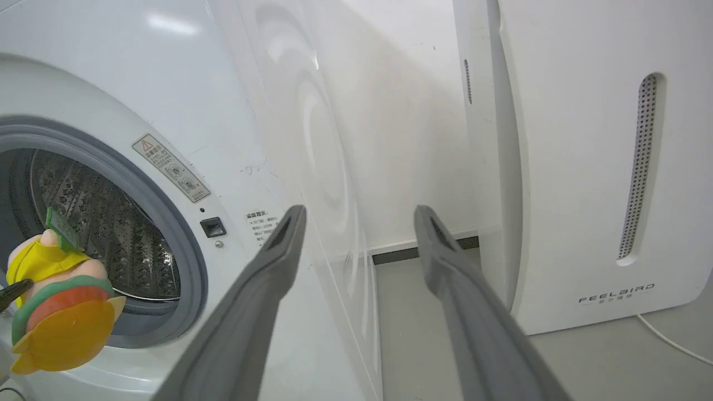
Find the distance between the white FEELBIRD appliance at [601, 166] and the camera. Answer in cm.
39cm
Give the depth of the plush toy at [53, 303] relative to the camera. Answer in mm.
262mm
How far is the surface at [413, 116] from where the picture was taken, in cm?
73cm
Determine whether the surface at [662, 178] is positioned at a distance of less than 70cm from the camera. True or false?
true
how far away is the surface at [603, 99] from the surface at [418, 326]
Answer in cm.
58cm
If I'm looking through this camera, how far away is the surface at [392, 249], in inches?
35in
